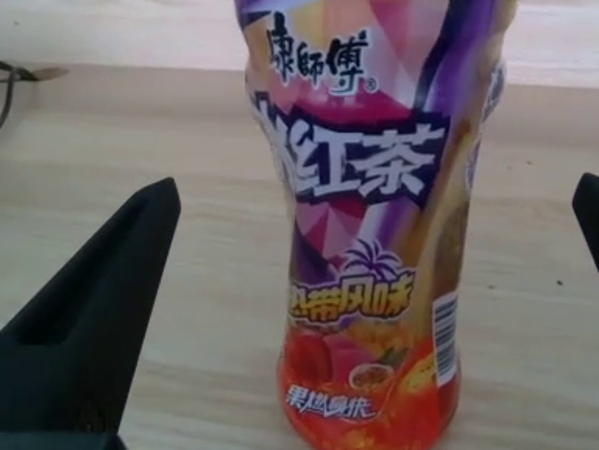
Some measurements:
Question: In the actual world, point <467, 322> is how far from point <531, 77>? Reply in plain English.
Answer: As the crow flies, point <467, 322> to point <531, 77> is 32.2 centimetres.

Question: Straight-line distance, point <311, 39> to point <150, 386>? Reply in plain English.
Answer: The Euclidean distance from point <311, 39> to point <150, 386> measures 16.3 centimetres.

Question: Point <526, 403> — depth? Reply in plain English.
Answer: As far as I can tell, point <526, 403> is 18.3 centimetres from the camera.

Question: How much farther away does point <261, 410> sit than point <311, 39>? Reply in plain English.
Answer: Depth-wise, point <261, 410> exceeds point <311, 39> by 10.1 centimetres.

